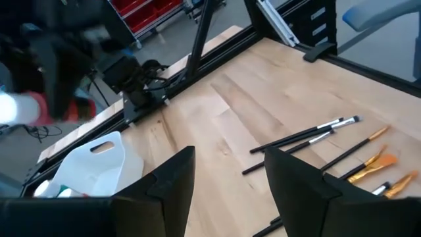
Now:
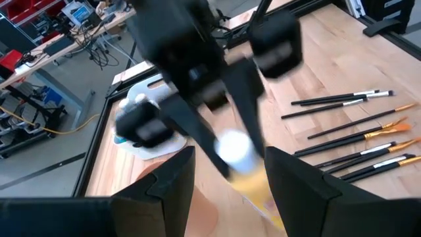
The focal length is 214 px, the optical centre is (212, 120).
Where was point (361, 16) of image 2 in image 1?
[296, 44]
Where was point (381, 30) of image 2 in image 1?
[320, 54]
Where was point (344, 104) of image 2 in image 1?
[310, 142]
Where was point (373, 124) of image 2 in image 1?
[353, 162]
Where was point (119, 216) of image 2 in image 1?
on the gripper
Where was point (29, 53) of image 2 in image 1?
out of view
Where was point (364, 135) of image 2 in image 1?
[348, 180]
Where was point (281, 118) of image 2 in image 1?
[243, 174]
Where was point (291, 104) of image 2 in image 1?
[251, 153]
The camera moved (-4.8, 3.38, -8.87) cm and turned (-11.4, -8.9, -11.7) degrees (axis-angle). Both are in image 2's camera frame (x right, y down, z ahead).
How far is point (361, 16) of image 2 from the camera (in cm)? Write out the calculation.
In image 1: (296, 44)
Lens distortion: small
Corrected for the turn = (296, 44) rotated by (11.4, 8.9, 11.7) degrees = (369, 9)
Shift in x = 369 - 361 = 8 px, too small to triangulate
Depth by eye ≈ 48.7 cm
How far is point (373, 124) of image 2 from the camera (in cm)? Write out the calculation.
In image 1: (353, 162)
Lens distortion: small
Corrected for the turn = (353, 162) rotated by (11.4, 8.9, 11.7) degrees = (391, 155)
Shift in y = 155 - 124 = 31 px
Pixels from centre = 155 - 120 = 35 px
Depth = (focal length · move down - pixels from centre · move ahead) / shift = (214 · 3.38 - 35 · (-8.87)) / 31 = (723.32 - (-310.45)) / 31 = 1033.77 / 31 = 33.3 cm
